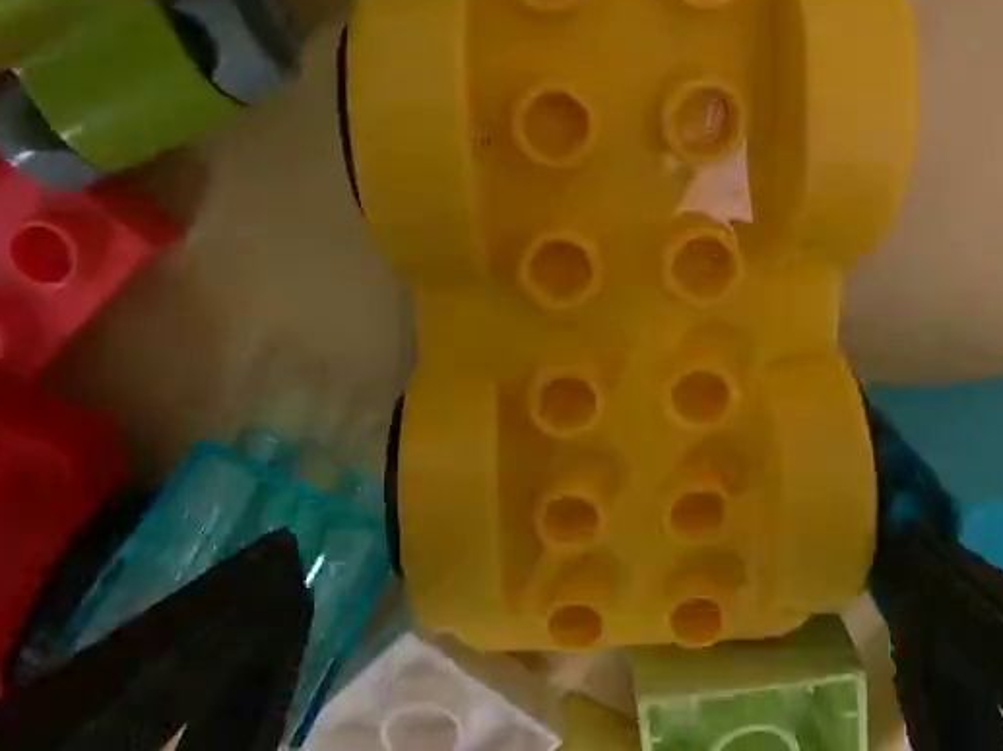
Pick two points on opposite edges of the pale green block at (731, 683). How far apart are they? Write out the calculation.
Actual span ≈ 3.2 cm
Endpoints: (635, 683), (864, 683)
Span in pixels = 864 − 635 = 229 px
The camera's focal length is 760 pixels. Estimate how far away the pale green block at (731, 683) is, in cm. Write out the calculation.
Depth = focal length × actual span / span in pixels = 760 × 3.2 / 229 = 10.6 cm
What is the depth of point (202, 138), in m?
0.105
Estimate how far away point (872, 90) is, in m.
0.074
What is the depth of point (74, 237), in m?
0.096
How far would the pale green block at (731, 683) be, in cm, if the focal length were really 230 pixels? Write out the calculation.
Depth = focal length × actual span / span in pixels = 230 × 3.2 / 229 = 3.2 cm
